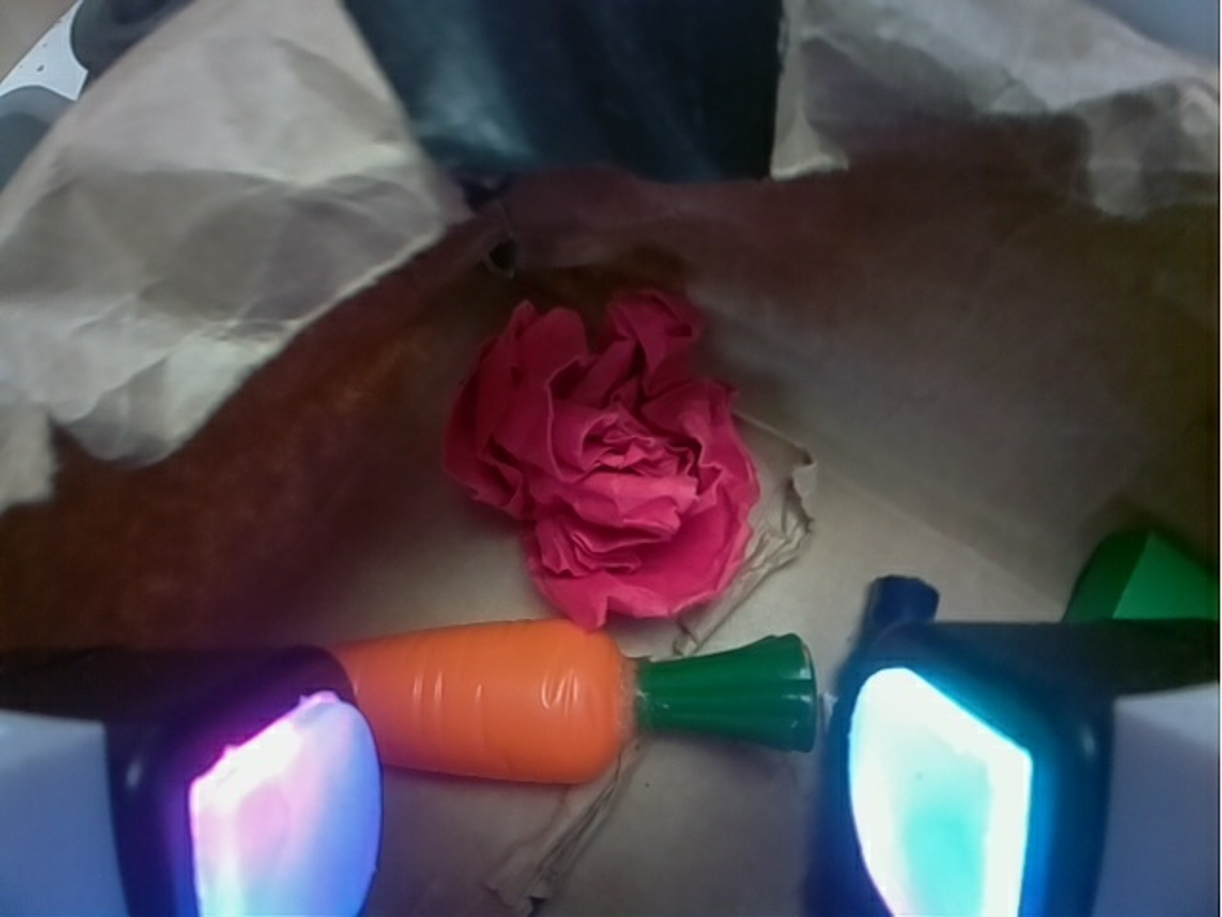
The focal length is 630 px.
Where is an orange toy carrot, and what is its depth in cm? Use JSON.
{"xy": [537, 702], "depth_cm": 10.6}
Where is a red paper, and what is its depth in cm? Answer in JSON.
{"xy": [604, 447], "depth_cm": 10.0}
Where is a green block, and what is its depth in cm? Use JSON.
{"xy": [1138, 577], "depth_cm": 12.1}
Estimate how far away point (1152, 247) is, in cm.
9.3
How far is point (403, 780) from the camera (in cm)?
12.3
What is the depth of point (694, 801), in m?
0.123
